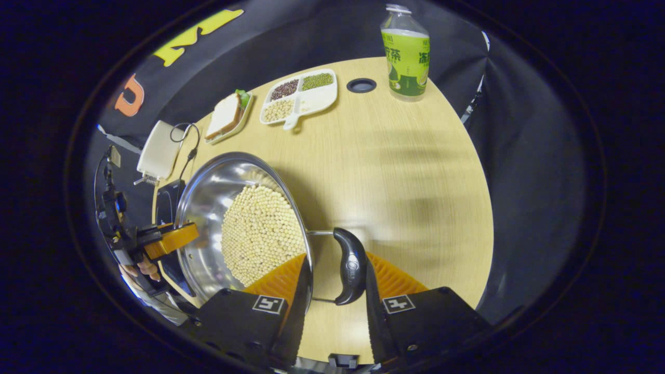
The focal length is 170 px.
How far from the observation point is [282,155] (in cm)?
25.9

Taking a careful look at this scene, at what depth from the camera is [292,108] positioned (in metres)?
0.27

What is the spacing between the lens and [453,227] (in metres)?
0.16

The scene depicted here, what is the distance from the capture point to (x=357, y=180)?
0.690 feet

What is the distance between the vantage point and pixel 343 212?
0.20m

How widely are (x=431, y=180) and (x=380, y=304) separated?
17.0cm

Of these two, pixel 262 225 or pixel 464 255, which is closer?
pixel 464 255

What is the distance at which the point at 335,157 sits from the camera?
0.23m

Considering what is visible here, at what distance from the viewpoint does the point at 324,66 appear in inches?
12.26

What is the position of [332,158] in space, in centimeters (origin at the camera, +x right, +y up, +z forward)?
(-0.1, 5.1, 22.9)

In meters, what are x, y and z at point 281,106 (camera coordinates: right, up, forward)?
(-0.100, 0.185, 0.278)

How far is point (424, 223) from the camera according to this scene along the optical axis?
0.562 feet

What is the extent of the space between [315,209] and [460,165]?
0.675ft

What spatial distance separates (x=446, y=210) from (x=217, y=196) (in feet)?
1.11

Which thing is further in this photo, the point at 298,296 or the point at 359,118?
the point at 359,118

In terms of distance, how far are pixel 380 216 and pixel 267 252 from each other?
0.513ft

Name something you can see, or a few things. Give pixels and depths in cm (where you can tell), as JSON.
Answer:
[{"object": "cooktop", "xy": [165, 202]}, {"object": "light wooden worktop", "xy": [394, 208], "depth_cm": 18.7}, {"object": "pot", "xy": [207, 208], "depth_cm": 23.9}]

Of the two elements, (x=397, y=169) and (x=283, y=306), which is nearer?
(x=283, y=306)
